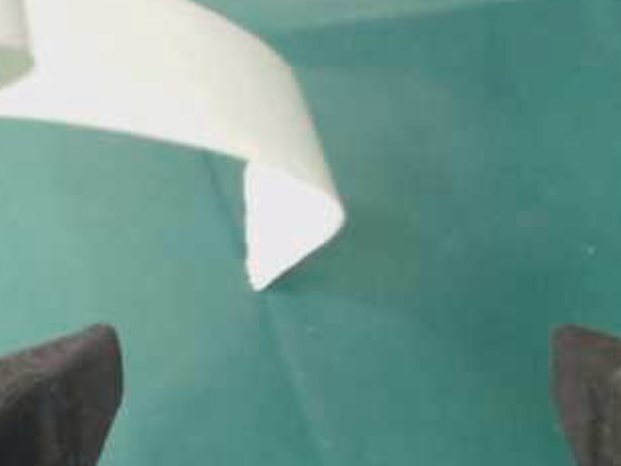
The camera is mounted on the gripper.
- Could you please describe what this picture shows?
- A curled, pale strip with a folded white end lies on a creased green surface, with two dark gripper fingertips visible at the lower left and right edges.
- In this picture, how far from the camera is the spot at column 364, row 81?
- Approximately 470 mm
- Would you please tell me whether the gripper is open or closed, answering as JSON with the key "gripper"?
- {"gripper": "open"}
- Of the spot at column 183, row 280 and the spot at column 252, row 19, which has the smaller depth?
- The spot at column 183, row 280
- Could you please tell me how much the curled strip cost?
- Sorry, the photo can't show that.
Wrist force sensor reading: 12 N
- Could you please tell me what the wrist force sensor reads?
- 12 N
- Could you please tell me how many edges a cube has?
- A cube has twelve edges.
